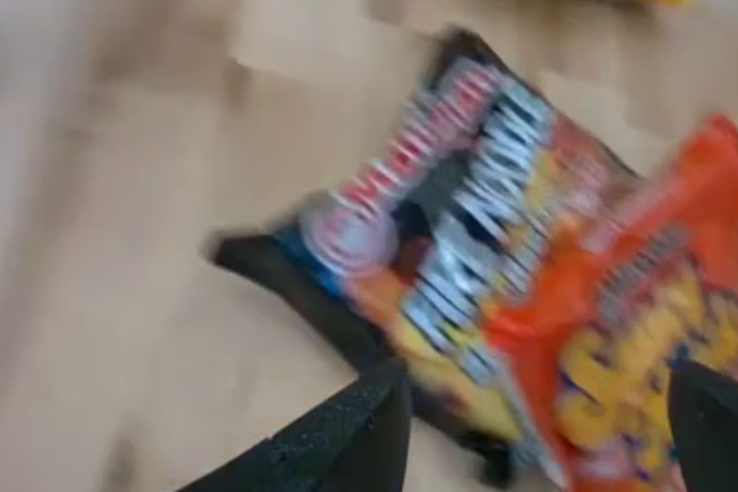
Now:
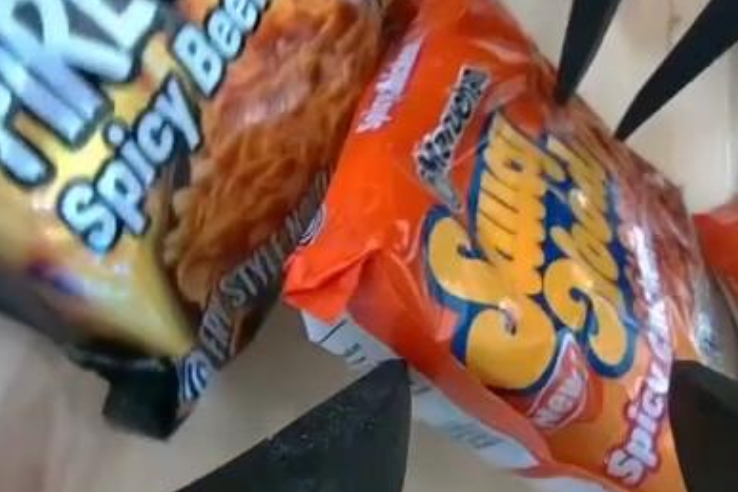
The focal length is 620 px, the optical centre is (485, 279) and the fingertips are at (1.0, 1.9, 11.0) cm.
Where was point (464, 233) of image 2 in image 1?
[603, 345]
